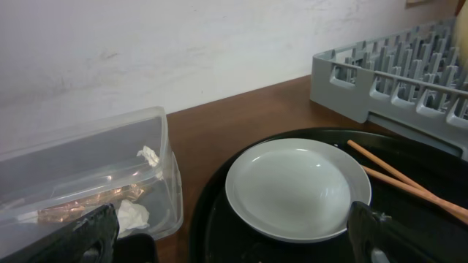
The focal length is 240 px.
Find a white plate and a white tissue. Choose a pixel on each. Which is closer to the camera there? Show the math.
White plate: at (296, 180), depth ≈ 34.6 cm
White tissue: at (132, 214), depth ≈ 28.7 cm
Depths: 28.7 < 34.6
Answer: white tissue
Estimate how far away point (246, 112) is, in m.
0.57
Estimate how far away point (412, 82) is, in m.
0.35
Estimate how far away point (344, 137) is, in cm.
40.3
